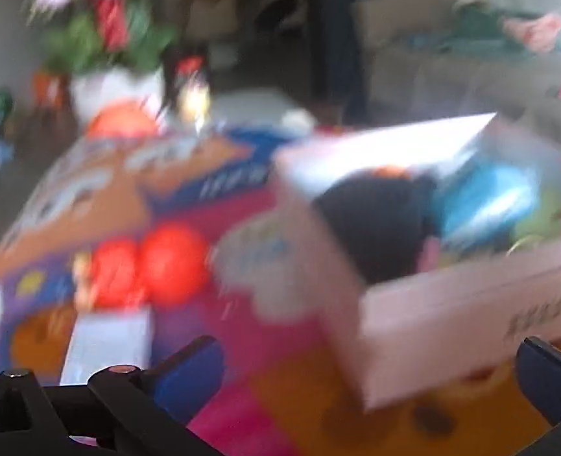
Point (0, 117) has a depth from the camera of 2.59 m.
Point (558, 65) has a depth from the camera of 1.20 m.
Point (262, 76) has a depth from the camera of 3.48 m.
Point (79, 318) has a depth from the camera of 0.28 m.
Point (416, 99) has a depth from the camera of 1.56 m.
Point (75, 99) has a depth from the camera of 1.16 m.
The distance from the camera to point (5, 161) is 2.63 m.
